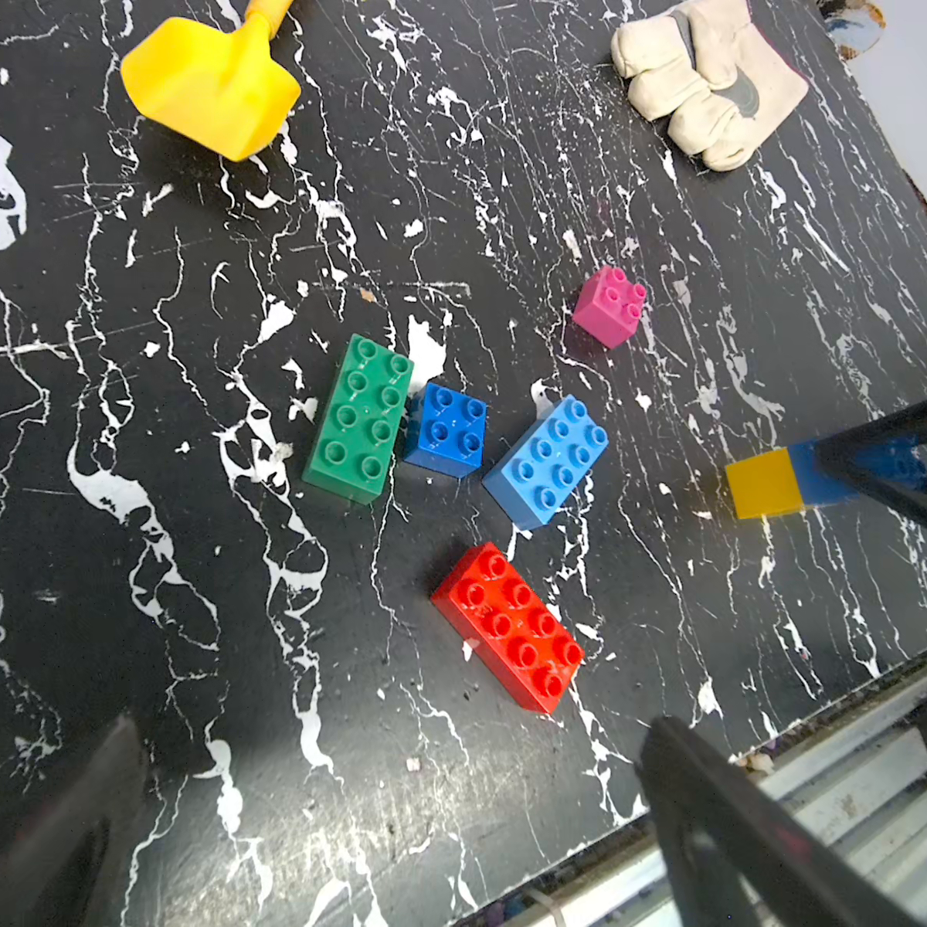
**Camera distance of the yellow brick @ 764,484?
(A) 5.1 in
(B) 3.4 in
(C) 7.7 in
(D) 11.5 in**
D

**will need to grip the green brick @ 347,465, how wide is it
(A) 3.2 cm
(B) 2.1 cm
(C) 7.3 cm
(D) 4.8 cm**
A

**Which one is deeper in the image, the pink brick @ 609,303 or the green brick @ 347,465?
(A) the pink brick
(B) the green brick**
A

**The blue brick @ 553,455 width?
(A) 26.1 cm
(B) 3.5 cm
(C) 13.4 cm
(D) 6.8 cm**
B

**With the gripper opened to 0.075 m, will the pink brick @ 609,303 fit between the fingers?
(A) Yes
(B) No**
A

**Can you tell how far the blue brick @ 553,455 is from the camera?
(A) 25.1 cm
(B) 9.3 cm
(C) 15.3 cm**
A

